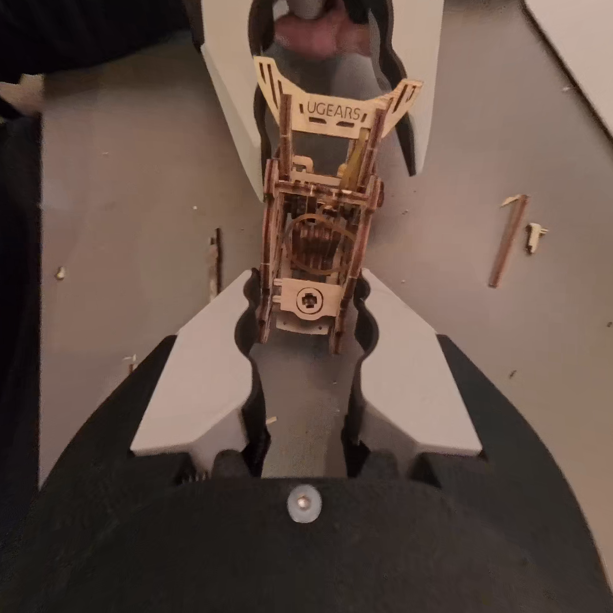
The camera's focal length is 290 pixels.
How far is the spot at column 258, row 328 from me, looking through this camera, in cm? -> ~14.1 cm
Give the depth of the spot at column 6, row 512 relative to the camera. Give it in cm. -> ~19.8 cm
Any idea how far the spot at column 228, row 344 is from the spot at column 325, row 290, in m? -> ~0.055 m
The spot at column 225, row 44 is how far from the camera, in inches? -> ~4.6 in
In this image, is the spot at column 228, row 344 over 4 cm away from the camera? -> yes
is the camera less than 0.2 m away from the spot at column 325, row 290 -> yes
